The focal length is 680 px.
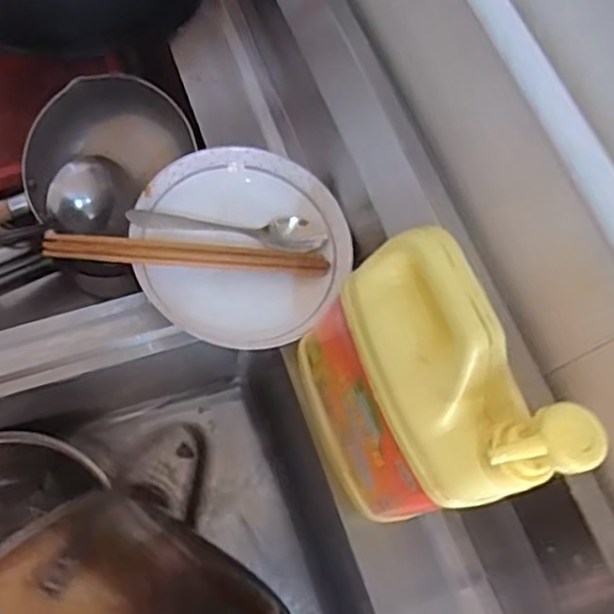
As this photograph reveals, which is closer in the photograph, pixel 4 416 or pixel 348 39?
pixel 4 416

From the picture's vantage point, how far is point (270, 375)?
2.485 ft

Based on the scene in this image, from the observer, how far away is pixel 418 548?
792mm

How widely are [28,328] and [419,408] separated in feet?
1.106

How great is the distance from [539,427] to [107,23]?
56.5 cm

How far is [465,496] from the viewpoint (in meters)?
0.395

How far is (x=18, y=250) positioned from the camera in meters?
0.673

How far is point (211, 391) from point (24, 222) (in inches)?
10.69

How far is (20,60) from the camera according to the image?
76.7 centimetres

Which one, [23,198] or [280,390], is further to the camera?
[280,390]

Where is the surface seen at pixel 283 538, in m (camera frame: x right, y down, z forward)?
(-0.029, 0.238, 0.731)

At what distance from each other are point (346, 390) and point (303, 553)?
0.327 m

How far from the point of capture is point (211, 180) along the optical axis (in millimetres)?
596

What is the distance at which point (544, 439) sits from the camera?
32.8 cm

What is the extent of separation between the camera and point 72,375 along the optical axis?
54.3 centimetres

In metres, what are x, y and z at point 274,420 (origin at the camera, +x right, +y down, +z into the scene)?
(-0.039, 0.122, 0.760)

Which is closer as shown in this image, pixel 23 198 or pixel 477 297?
pixel 477 297

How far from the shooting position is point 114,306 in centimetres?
56.8

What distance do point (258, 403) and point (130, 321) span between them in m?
0.234

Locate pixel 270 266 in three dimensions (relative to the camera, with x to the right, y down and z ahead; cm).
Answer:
(-3.3, -3.6, 58.0)

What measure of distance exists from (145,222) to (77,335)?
0.111m

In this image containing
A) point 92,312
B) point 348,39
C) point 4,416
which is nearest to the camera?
point 92,312

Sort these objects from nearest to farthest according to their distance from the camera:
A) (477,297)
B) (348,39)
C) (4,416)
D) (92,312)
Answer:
1. (477,297)
2. (92,312)
3. (4,416)
4. (348,39)
